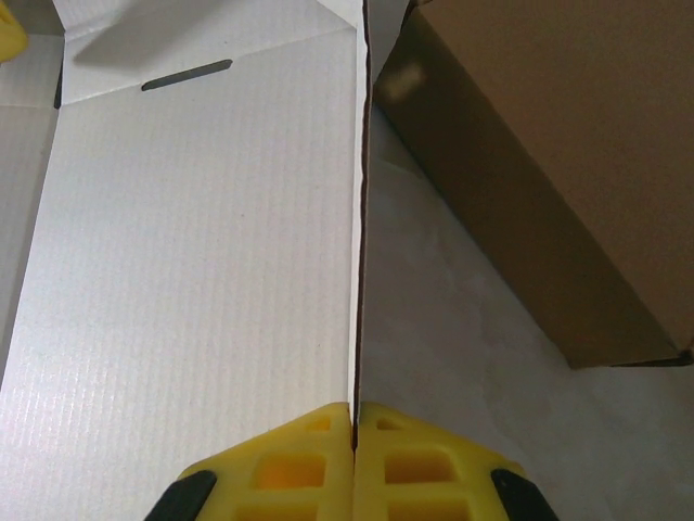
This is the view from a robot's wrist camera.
the spot at column 177, row 459 z distance from camera - 12.5 cm.
viewer distance to the spot at column 336, row 417 - 8.3 cm.
farther one between the spot at column 315, row 368 and the spot at column 400, row 398 - The spot at column 400, row 398.
dist the spot at column 336, row 417 to the spot at column 400, row 398 - 8.8 cm.
the spot at column 330, row 415 depth - 8.4 cm.
the spot at column 40, row 126 observed depth - 17.3 cm.
